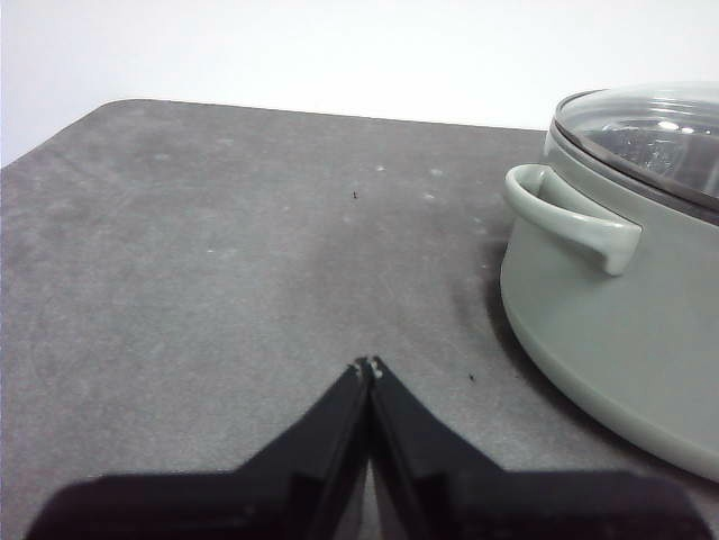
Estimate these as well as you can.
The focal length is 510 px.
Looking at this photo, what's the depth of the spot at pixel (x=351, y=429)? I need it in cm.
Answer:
Somewhere near 9.7 centimetres.
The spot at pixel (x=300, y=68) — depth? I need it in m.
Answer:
About 0.717 metres.
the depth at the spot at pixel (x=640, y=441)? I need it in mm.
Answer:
About 249 millimetres.
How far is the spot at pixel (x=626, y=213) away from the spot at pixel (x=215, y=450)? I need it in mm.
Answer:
The distance is about 219 millimetres.
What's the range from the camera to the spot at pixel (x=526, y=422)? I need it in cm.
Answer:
Roughly 28.1 centimetres from the viewpoint.
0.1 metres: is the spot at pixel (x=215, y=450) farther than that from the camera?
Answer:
Yep.
